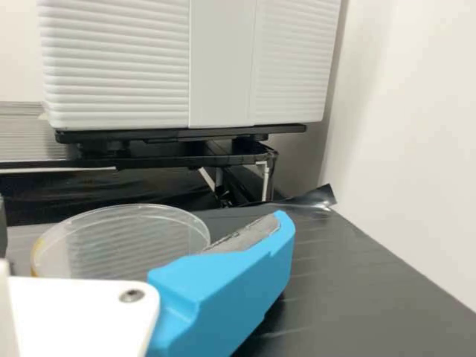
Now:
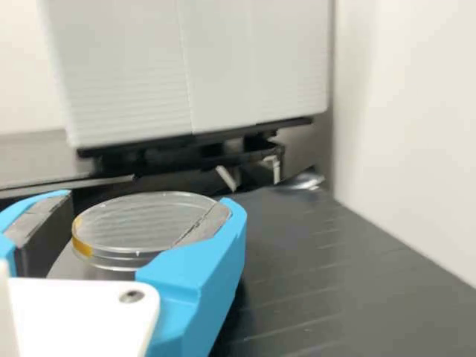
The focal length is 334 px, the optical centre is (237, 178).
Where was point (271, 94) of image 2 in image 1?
[272, 97]
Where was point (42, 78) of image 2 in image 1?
[12, 50]
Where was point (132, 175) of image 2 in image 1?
[112, 168]
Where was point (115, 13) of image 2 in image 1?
out of view
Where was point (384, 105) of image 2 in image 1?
[385, 122]
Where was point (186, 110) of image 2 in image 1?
[183, 102]
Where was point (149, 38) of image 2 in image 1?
[154, 19]
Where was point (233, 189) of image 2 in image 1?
[213, 189]
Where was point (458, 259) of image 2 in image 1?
[447, 283]
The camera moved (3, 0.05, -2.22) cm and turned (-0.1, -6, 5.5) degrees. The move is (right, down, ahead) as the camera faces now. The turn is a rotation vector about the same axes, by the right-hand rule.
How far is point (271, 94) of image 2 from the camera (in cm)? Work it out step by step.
Same point in image 1: (272, 97)
Lens distortion: small
Corrected for the turn = (272, 97) rotated by (0.1, 6, -5.5) degrees = (300, 90)
Shift in x = 300 − 271 = 29 px
Pixels from centre = 300 − 237 = 63 px
Depth = (focal length × move right − pixels from centre × move ahead) / shift = (334 × 3 − 63 × (-2.22)) / 29 = (1002 − (-139.86)) / 29 = 1141.86 / 29 = 39.4 cm
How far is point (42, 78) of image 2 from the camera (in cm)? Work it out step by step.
Same point in image 1: (12, 50)
Lens distortion: small
Corrected for the turn = (12, 50) rotated by (0.1, 6, -5.5) degrees = (49, 77)
Shift in x = 49 − 42 = 7 px, too small to triangulate
Depth ≈ 85.1 cm
